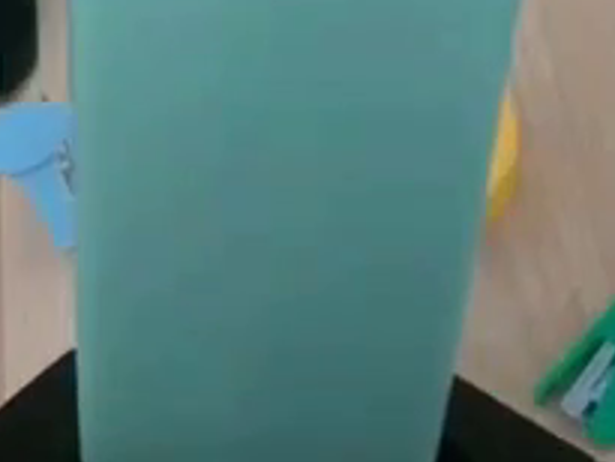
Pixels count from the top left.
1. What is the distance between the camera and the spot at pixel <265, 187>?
The depth is 0.066 m.
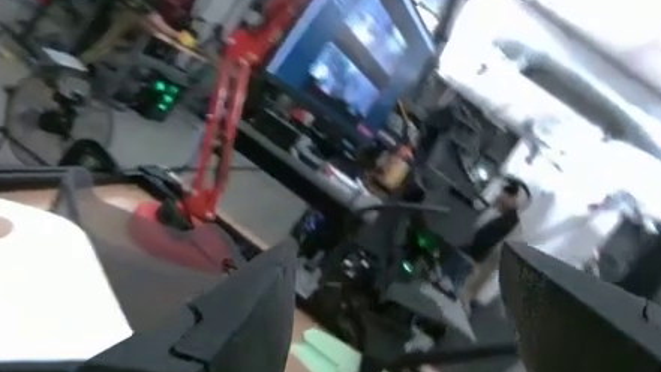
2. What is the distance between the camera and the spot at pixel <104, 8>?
The depth is 4.544 m.
